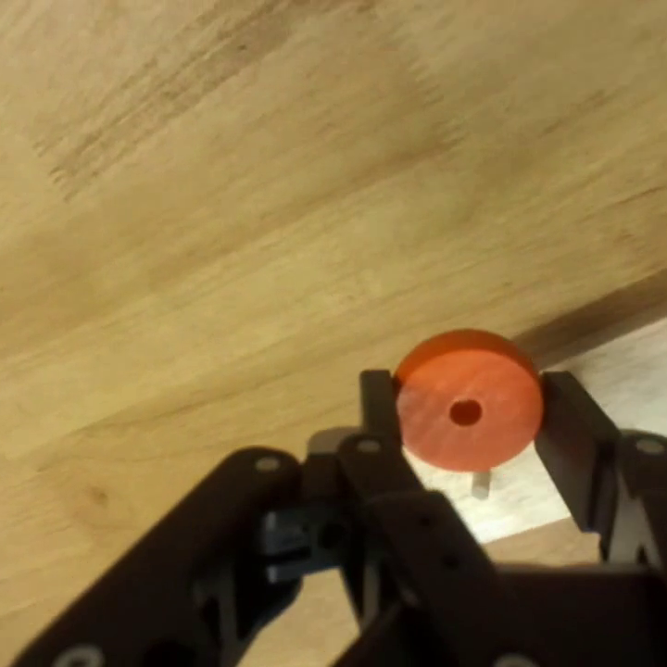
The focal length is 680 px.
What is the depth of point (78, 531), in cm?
32.1
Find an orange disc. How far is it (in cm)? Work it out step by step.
Pixel: (470, 387)
Edges: (457, 330), (480, 469)
Size in the image = √((480 - 457)² + (469 - 330)²) = 141 px
Actual size ≈ 3.6 cm
Depth = focal length × actual size / size in the image = 680 × 3.6 / 141 = 17.4 cm
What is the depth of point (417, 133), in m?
0.202
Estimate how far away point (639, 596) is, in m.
0.091
